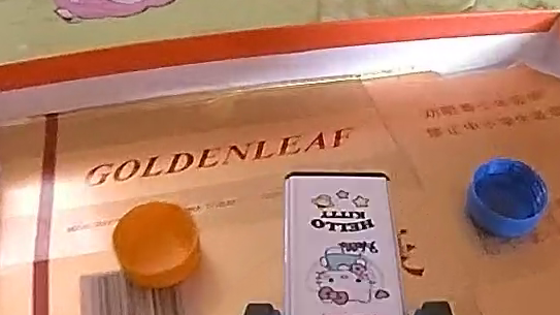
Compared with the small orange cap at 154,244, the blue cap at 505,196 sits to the right in the photo.
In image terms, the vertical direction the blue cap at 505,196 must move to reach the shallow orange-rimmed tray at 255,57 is up.
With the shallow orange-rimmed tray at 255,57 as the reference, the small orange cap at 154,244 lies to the left in the picture.
